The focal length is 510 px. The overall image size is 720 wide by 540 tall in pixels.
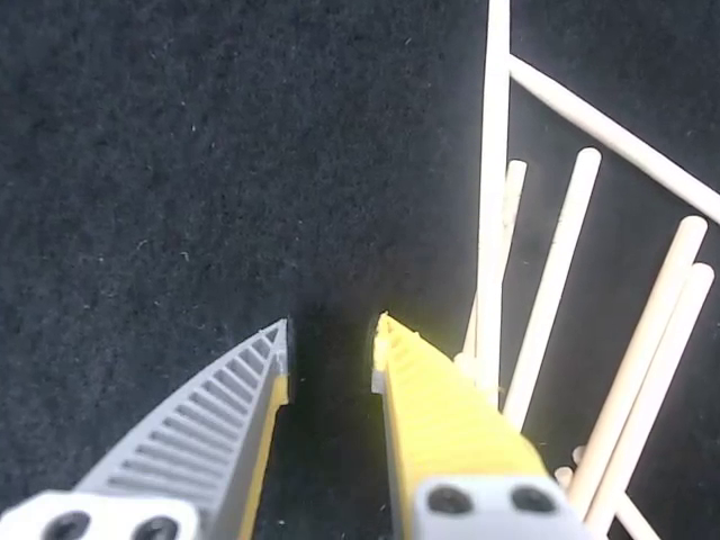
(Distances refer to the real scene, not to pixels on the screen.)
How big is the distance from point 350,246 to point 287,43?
0.173 ft

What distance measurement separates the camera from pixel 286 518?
128 millimetres

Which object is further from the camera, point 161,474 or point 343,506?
point 343,506

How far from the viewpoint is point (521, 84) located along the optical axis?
0.13 meters

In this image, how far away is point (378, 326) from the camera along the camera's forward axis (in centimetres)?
12.6

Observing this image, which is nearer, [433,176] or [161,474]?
[161,474]

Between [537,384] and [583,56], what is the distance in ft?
0.28

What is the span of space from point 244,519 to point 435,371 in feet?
0.14

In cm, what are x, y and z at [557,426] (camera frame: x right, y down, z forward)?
(5.5, 4.3, 13.4)

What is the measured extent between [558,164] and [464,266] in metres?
0.04

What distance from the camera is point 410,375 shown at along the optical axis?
10.0cm

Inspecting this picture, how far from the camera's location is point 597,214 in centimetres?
13.5

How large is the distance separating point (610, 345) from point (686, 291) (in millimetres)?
22

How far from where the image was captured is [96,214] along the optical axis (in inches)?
4.85

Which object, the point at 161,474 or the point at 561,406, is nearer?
the point at 161,474

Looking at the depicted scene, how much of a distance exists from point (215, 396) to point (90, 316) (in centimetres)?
4.4

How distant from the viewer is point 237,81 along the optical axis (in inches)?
4.98

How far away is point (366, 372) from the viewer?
5.08 inches

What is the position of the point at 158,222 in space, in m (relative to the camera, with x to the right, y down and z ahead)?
(-0.046, -0.010, 0.124)

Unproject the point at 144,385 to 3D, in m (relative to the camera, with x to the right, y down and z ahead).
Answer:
(-0.049, 0.029, 0.124)

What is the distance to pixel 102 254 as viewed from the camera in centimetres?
12.3
